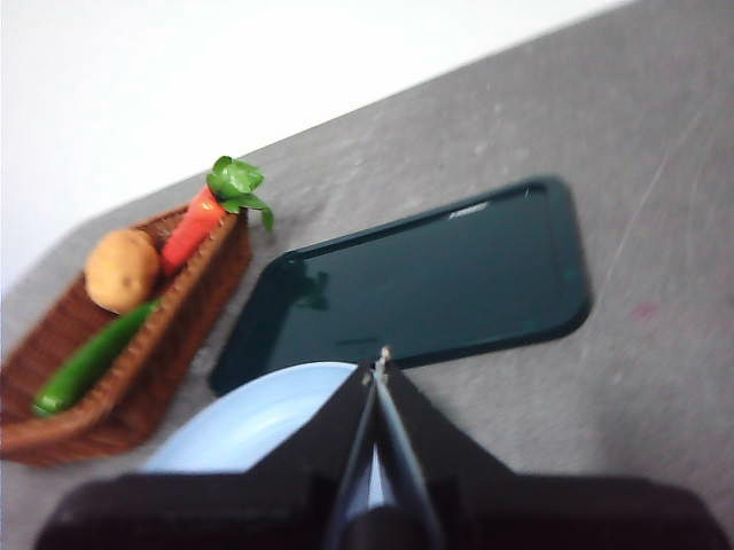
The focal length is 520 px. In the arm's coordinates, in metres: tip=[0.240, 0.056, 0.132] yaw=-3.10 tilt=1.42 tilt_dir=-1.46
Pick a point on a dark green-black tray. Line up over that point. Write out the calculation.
Dark green-black tray: at (419, 281)
Going straight down, the gripper lands: below the image
Gap right in the image ≈ -0.013 m
Gap up in the image ≈ 0.208 m
Image right, in the arm's axes = (cos(yaw), sin(yaw)) = (cos(-3.10), sin(-3.10)) = (-0.999, -0.042)
Image up, in the arm's axes = (-sin(yaw), cos(yaw)) = (0.042, -0.999)
Move = gap right · image right + gap up · image up = -0.013 · (-0.999, -0.042) + 0.208 · (0.042, -0.999) = (0.022, -0.207) m
New position = tip + move = (0.240, 0.056) + (0.022, -0.207) = (0.262, -0.151) m
Distance to move = √(0.022² + (-0.207)²) = 0.208 m
Lined up to begin with (within 0.02 m)? 0.208 ≥ 0.02, so no
